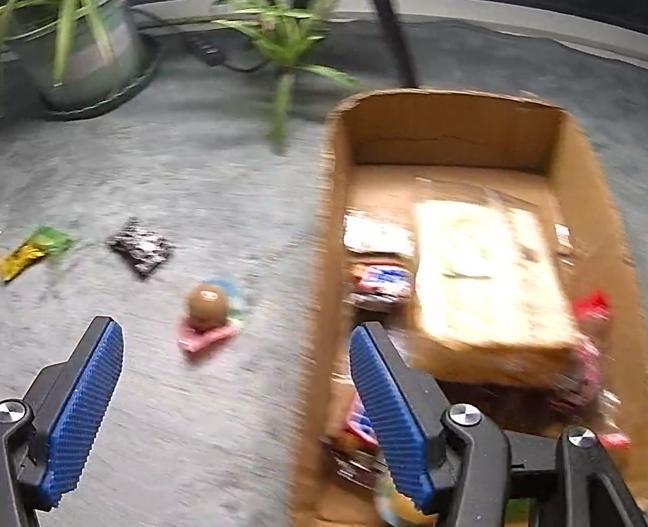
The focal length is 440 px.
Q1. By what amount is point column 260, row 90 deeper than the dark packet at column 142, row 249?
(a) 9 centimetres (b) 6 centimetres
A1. (a) 9 centimetres

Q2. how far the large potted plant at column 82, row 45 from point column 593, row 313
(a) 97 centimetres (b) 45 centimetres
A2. (b) 45 centimetres

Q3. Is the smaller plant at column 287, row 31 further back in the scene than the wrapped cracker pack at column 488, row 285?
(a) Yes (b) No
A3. (a) Yes

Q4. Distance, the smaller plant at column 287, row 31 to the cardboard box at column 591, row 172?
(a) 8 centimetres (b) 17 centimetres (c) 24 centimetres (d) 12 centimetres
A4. (c) 24 centimetres

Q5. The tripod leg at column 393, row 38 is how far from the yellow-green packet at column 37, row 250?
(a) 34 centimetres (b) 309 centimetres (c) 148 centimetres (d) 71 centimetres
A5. (a) 34 centimetres

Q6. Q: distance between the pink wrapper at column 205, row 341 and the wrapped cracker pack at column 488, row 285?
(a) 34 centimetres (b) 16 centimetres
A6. (b) 16 centimetres

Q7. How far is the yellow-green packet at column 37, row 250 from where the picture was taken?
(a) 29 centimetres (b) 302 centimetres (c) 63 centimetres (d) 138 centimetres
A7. (a) 29 centimetres

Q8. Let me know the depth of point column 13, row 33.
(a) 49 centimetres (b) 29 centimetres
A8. (b) 29 centimetres

